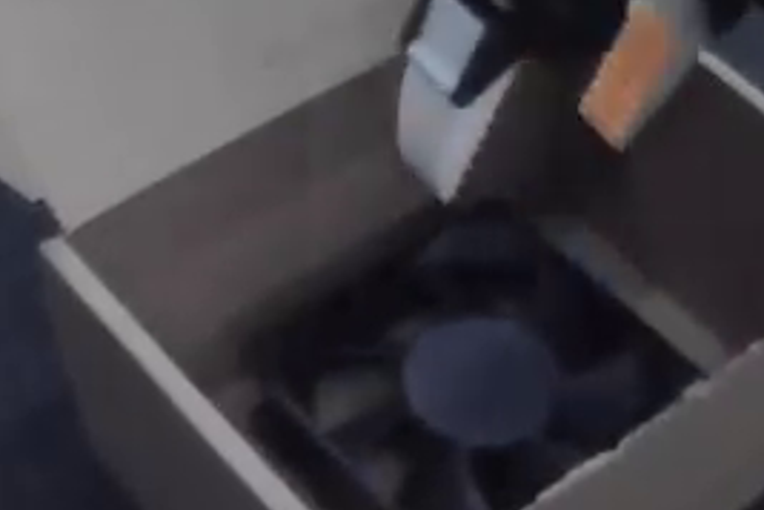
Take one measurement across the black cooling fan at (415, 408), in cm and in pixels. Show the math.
Actual span ≈ 9.7 cm
Opposite edges: (305, 484), (595, 284)
Span in the image = √((595 - 305)² + (484 - 284)²) = 352 px
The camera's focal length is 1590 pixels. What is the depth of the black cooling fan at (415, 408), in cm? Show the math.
Distance = focal length × actual span / span in the image = 1590 × 9.7 / 352 = 43.8 cm
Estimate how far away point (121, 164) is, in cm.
37.2
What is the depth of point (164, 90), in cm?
37.9
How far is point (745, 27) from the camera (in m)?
0.536
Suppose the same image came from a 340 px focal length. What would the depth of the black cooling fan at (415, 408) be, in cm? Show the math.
Distance = focal length × actual span / span in the image = 340 × 9.7 / 352 = 9.4 cm
